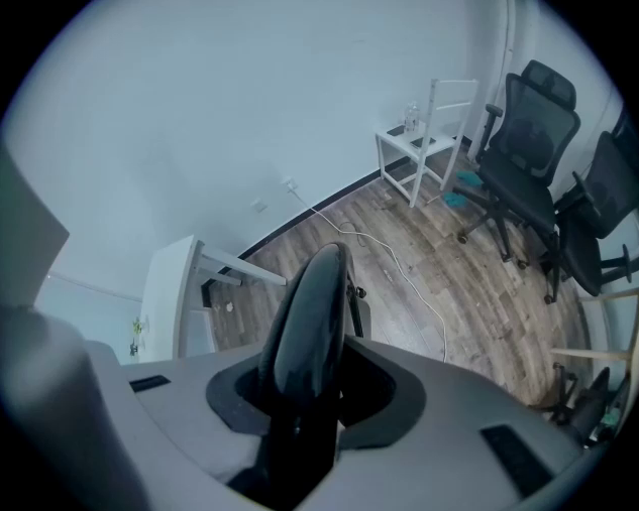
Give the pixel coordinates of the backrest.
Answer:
[453,106]

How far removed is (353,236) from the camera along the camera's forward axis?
1104 millimetres

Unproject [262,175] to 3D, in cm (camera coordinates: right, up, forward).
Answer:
(-34.6, 49.1, 84.7)

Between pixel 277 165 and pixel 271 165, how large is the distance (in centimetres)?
3.7

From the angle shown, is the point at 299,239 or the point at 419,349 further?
the point at 299,239

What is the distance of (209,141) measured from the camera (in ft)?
1.810

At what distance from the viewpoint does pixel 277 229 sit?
4.149ft

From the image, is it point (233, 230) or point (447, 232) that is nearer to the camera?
point (447, 232)

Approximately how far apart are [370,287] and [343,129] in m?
1.012

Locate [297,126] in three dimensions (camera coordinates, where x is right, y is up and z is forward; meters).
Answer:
(-0.120, 0.698, 0.679)

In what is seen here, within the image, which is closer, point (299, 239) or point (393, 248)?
point (393, 248)

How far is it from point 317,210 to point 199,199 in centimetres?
87.6

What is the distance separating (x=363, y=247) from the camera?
1051 millimetres

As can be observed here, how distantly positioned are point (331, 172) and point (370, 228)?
19.55 inches

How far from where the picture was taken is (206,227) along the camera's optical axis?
93.9 centimetres

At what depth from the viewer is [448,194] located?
0.920 metres

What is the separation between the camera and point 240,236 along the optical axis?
1.155 meters

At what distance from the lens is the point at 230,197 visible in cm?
85.9
